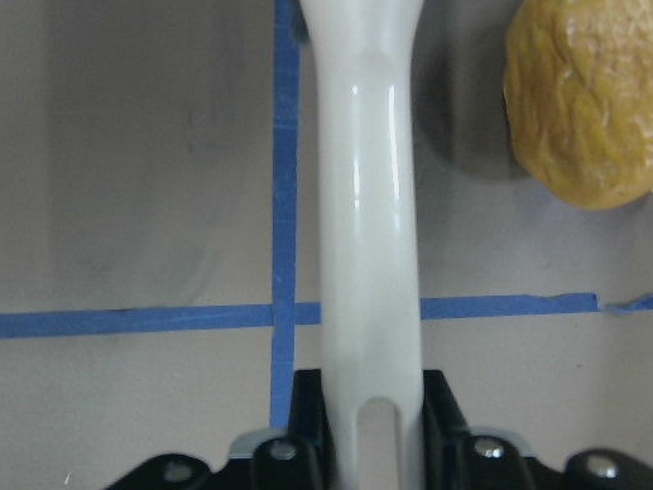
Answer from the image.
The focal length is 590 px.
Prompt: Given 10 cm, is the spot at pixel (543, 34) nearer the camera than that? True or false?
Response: false

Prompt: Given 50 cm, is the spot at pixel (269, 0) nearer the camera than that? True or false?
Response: true

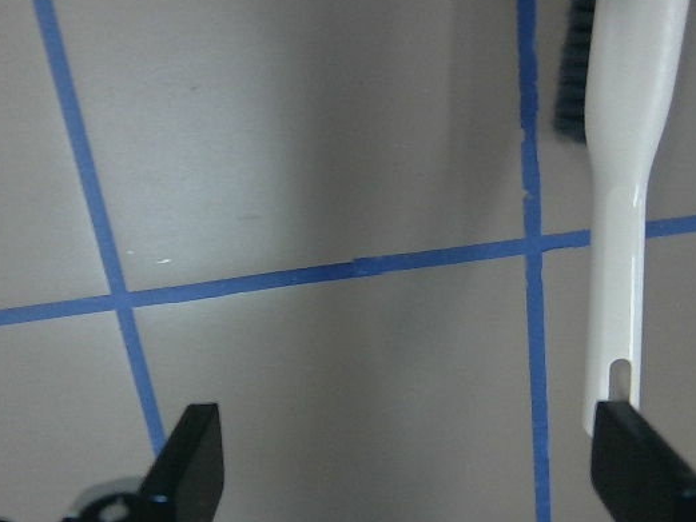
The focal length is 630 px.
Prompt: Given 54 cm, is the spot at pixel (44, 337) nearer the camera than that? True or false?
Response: true

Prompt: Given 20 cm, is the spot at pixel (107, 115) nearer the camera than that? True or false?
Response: false

